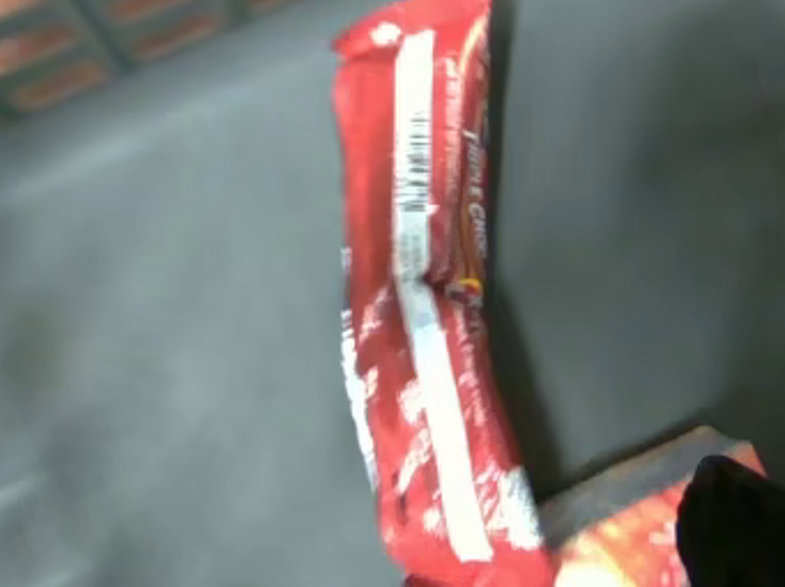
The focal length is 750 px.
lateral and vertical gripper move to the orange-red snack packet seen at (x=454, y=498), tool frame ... Right by 3.6 cm, down by 7.7 cm.
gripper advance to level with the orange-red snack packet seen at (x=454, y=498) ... 7.6 cm.
